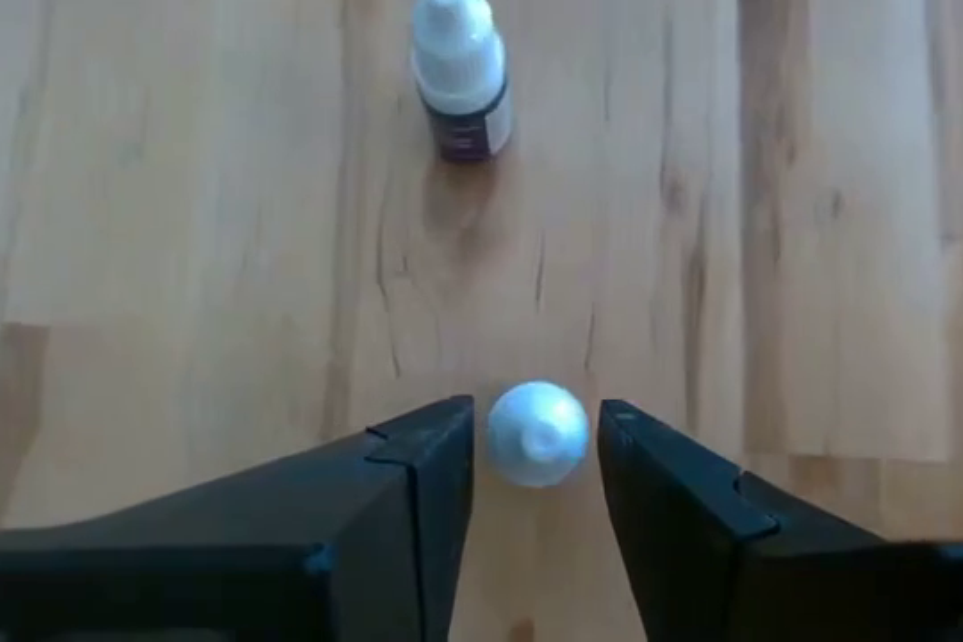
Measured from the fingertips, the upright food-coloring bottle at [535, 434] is 0.3 centimetres away.
